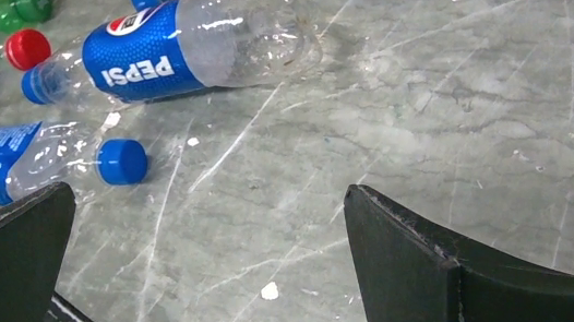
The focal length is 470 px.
### In a mirror-image copy of this picture, where would the blue cap located at (123, 157) be relative to the blue-labelled bottle located at (226, 37): right or left?
right

### If the photo were rotated 180 degrees, which side of the blue-labelled bottle located at (226, 37) would the blue cap located at (123, 157) be on, right or left?
right

### Compared with the blue cap located at (123, 157), does the blue-labelled bottle located at (226, 37) have more room between it and the photo's bottom edge?
yes

